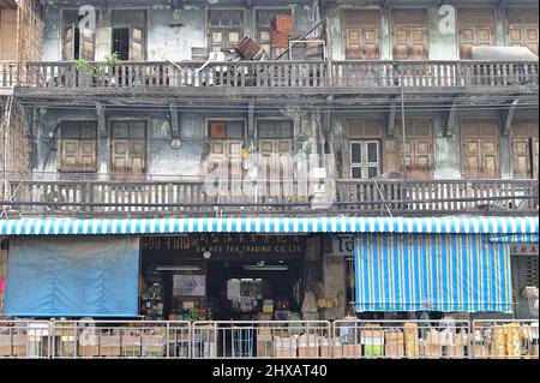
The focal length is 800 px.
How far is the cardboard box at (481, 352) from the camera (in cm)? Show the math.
Opposite edges: (473, 351), (488, 351)
Actual span ≈ 32.2 cm
Span in the image = 488 - 473 = 15 px
Distance from the camera = focal length × actual span / span in the image = 800 × 32.2 / 15 = 1717.3 cm
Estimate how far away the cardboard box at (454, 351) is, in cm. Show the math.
Opposite edges: (447, 351), (464, 351)
Actual span ≈ 35.3 cm
Span in the image = 464 - 447 = 17 px
Distance from the camera = focal length × actual span / span in the image = 800 × 35.3 / 17 = 1661.2 cm
